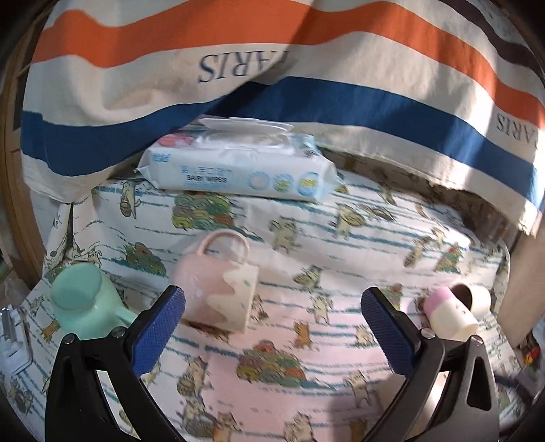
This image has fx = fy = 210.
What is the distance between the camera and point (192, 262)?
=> The distance from the camera to point (192, 262) is 0.211 metres.
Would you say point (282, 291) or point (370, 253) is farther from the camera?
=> Of point (282, 291) and point (370, 253), the one farther from the camera is point (282, 291).
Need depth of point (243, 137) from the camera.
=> The camera's distance to point (243, 137) comes out to 0.221 metres.
